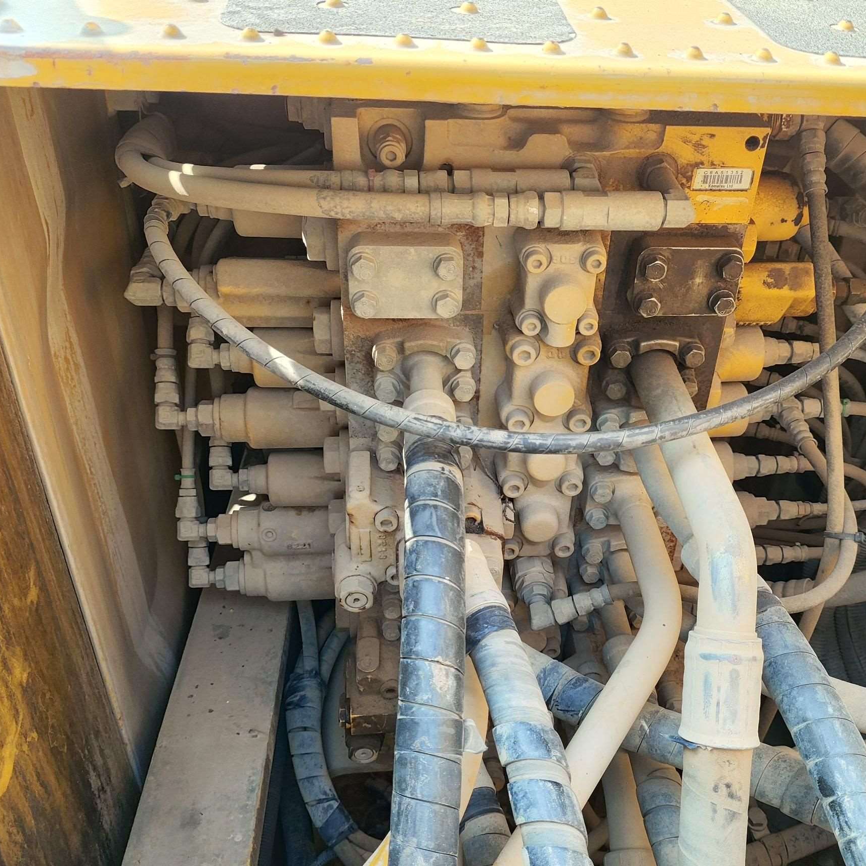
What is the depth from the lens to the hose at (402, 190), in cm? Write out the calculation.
Edges: (114, 154), (694, 208)
Physical size across the view ~ 37.1 cm
Size in pixels = sqrt((694 - 114)**2 + (208 - 154)**2) = 583 px
Focal length ~ 930 px
Depth = focal length * physical size / size in pixels = 930 * 37.1 / 583 = 59.2 cm
